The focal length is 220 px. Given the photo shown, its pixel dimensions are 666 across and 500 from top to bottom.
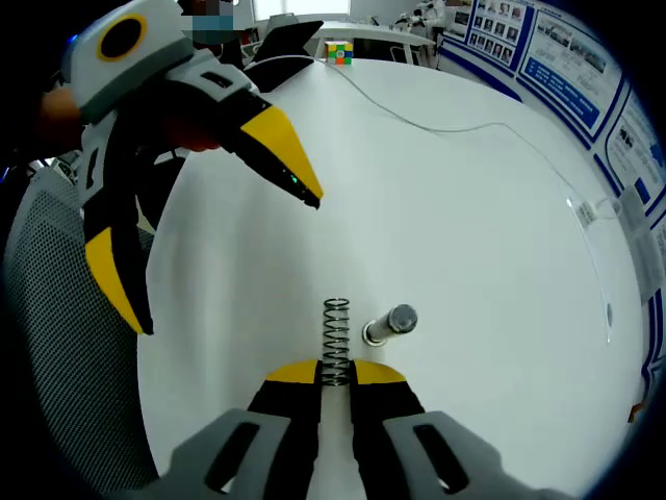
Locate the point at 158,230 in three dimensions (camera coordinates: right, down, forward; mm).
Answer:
(-173, -26, 161)

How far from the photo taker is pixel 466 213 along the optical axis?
169 millimetres

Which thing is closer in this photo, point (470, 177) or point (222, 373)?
point (222, 373)

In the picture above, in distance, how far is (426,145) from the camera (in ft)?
0.69

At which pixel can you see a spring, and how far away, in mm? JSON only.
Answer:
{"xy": [335, 331], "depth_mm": 125}

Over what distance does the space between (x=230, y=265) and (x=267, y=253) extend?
3.0cm

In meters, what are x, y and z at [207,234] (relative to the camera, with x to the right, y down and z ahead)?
(-0.106, -0.018, 0.158)

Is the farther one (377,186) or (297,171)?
(377,186)

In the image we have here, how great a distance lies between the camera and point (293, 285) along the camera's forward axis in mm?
141

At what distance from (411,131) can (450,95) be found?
230 mm

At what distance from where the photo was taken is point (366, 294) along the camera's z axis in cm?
13.9

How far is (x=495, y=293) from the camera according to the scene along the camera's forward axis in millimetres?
138

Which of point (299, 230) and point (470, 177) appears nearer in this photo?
point (299, 230)

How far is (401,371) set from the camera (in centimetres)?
11.8

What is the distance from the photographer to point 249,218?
0.16 metres

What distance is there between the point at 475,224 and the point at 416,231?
62mm

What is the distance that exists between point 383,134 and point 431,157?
59 millimetres

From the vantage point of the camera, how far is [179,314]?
129 mm
